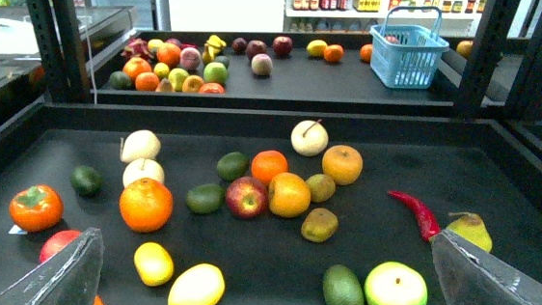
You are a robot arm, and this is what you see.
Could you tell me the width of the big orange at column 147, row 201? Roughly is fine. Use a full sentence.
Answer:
The true width of the big orange at column 147, row 201 is 4 inches.
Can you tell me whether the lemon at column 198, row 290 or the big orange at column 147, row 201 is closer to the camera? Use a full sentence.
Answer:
Weighing the lemon at column 198, row 290 against the big orange at column 147, row 201 for camera distance, the nearer is the lemon.
